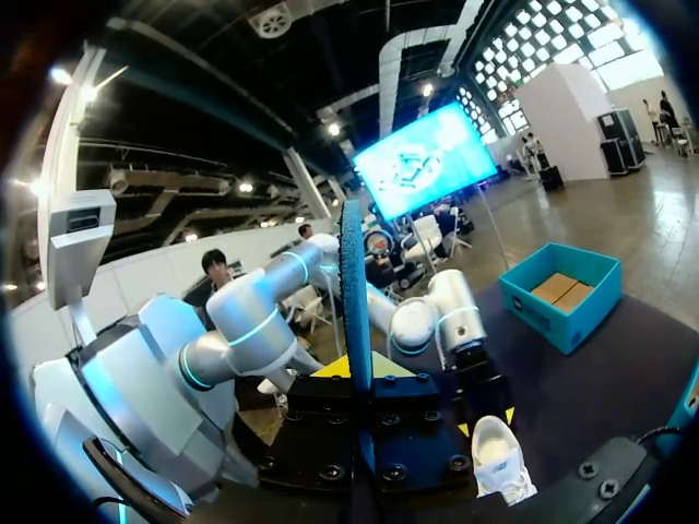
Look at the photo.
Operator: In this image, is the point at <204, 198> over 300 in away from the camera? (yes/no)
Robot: no
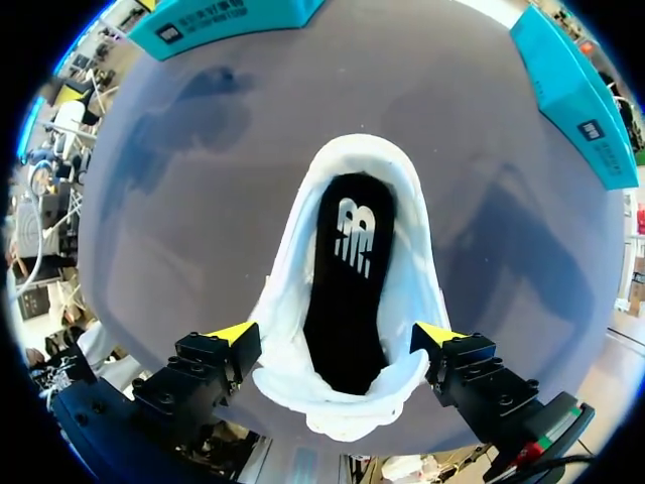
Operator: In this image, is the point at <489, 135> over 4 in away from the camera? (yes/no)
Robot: yes
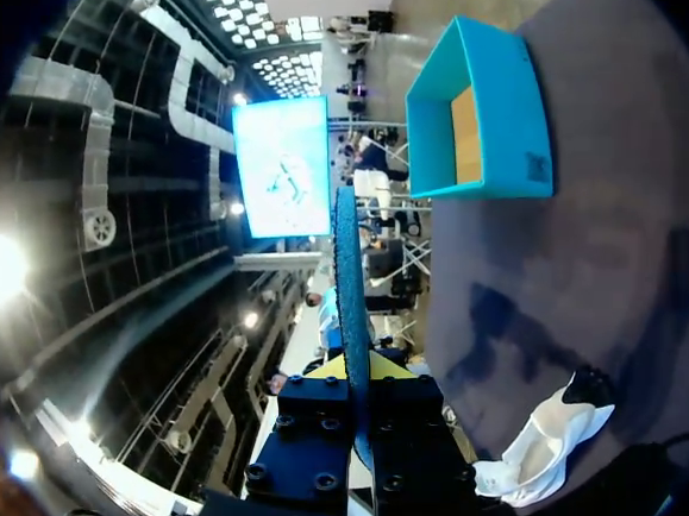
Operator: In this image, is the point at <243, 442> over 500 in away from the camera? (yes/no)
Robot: no
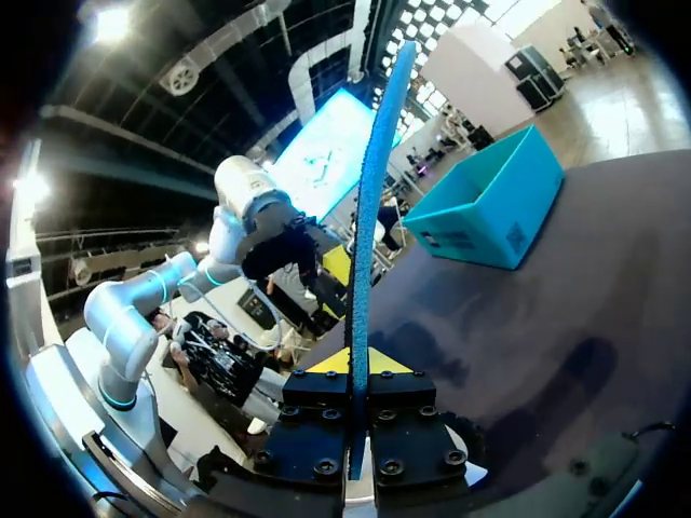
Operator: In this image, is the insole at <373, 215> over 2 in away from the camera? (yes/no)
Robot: yes
